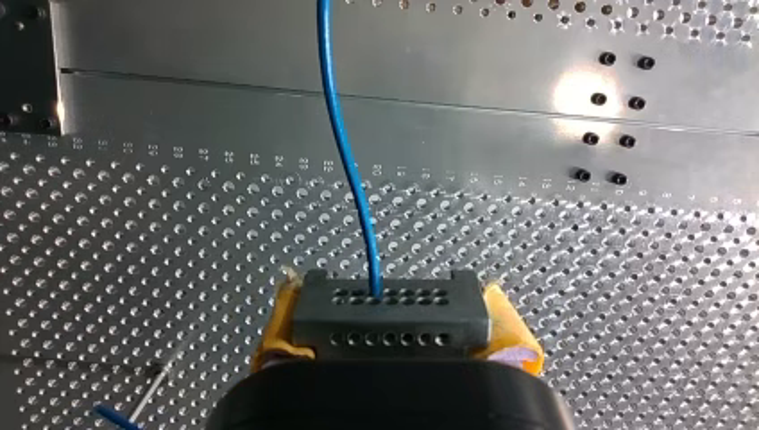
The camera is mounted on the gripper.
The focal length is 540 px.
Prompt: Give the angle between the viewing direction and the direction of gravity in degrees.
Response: 17°

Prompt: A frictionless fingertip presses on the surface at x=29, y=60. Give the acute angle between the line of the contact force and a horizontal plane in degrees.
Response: 90°

